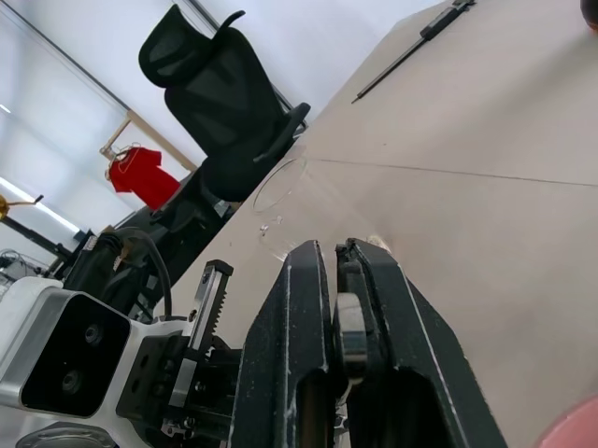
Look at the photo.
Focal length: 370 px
Distance of pixel (384, 137) from the lens?
47.5 cm
Which object has the greater depth, pixel (32, 327) or pixel (476, 329)?
pixel (476, 329)
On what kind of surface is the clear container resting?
The clear container is resting on a plain, light beige tabletop with a thin seam running across it.
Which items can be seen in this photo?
The photo shows a black gripper, a clear glass-like container, a thin dark tool resembling a screwdriver or pen, a black office chair, a red garment, part of a pink object and part of a white and black device.
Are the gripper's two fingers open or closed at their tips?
The gripper's two fingers are closed or very nearly closed at their tips.
So how far away from us is pixel (195, 392) in this picture?
17.1 cm
